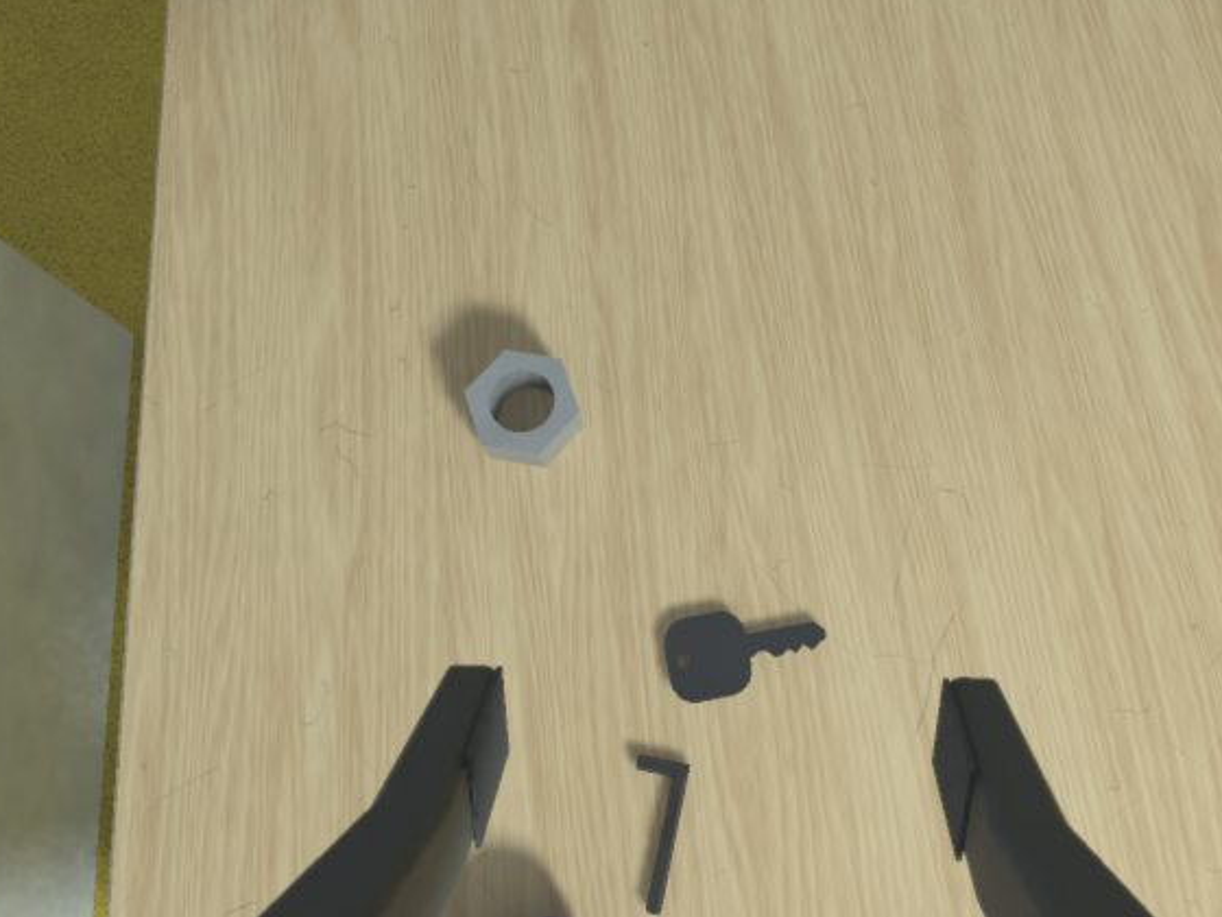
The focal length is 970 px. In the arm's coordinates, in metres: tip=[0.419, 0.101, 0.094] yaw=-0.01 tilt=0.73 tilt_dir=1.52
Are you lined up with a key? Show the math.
Key: pixel (725, 653)
Where the gripper would land, going straight down: (696, 717)
Error right in the picture: about 0.009 m
Error up in the picture: about 0.019 m
Picture right, in the arm's axes = (cos(yaw), sin(yaw)) = (cos(-0.01), sin(-0.01)) = (1.000, -0.010)
Picture up, in the arm's axes = (-sin(yaw), cos(yaw)) = (0.010, 1.000)
Move = error right * picture right + error up * picture up = 0.009 * (1.000, -0.010) + 0.019 * (0.010, 1.000) = (0.009, 0.019) m
Target = tip + move = (0.419, 0.101) + (0.009, 0.019) = (0.428, 0.120) m
Length of the move = sqrt(0.009^2 + 0.019^2) = 0.021 m
Lined up (within 0.02 m)? 0.021 >= 0.02, so no
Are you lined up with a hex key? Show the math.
Hex key: pixel (668, 824)
Where the gripper would land, going straight down: (696, 717)
Error right in the picture: about -0.007 m
Error up in the picture: about -0.029 m
Picture right, in the arm's axes = (cos(yaw), sin(yaw)) = (cos(-0.01), sin(-0.01)) = (1.000, -0.010)
Picture up, in the arm's axes = (-sin(yaw), cos(yaw)) = (0.010, 1.000)
Move = error right * picture right + error up * picture up = -0.007 * (1.000, -0.010) + (-0.029) * (0.010, 1.000) = (-0.007, -0.029) m
Target = tip + move = (0.419, 0.101) + (-0.007, -0.029) = (0.412, 0.072) m
Length of the move = sqrt((-0.007)^2 + (-0.029)^2) = 0.030 m
Lined up (within 0.02 m)? 0.030 >= 0.02, so no
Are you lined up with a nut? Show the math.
Nut: pixel (511, 380)
Where the gripper would land, going straight down: (696, 717)
Error right in the picture: about -0.063 m
Error up in the picture: about 0.102 m
Picture right, in the arm's axes = (cos(yaw), sin(yaw)) = (cos(-0.01), sin(-0.01)) = (1.000, -0.010)
Picture up, in the arm's axes = (-sin(yaw), cos(yaw)) = (0.010, 1.000)
Move = error right * picture right + error up * picture up = -0.063 * (1.000, -0.010) + 0.102 * (0.010, 1.000) = (-0.062, 0.103) m
Target = tip + move = (0.419, 0.101) + (-0.062, 0.103) = (0.357, 0.204) m
Length of the move = sqrt((-0.062)^2 + 0.103^2) = 0.120 m
Lined up (within 0.02 m)? 0.120 >= 0.02, so no
